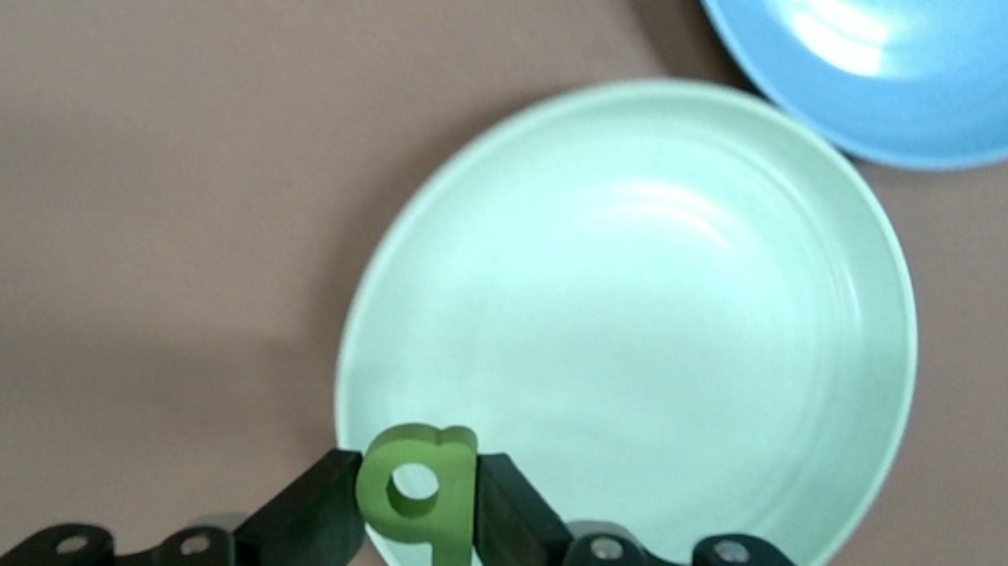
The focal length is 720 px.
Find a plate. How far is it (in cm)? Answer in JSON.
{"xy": [650, 288], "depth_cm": 24.9}
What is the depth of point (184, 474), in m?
0.24
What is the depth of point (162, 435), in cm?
23.6
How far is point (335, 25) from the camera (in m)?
0.22
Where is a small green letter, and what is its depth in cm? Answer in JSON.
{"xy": [440, 520], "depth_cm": 14.5}
